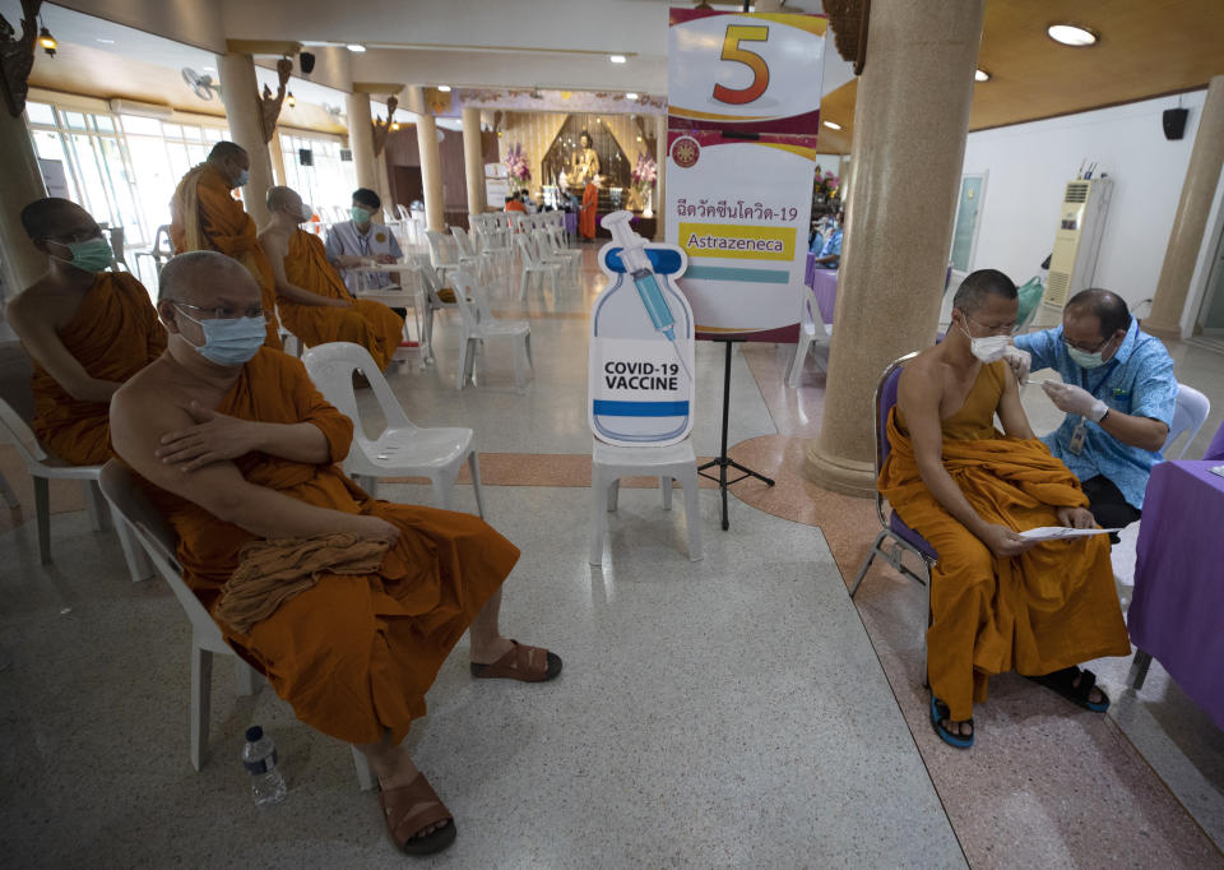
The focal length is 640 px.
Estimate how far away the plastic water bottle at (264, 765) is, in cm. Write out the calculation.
Endpoints: (251, 725), (273, 804)
True size ≈ 18.9 cm
Size in the image = √((273 - 251)² + (804 - 725)²) = 82 px
Depth = focal length × true size / size in the image = 640 × 18.9 / 82 = 147.5 cm
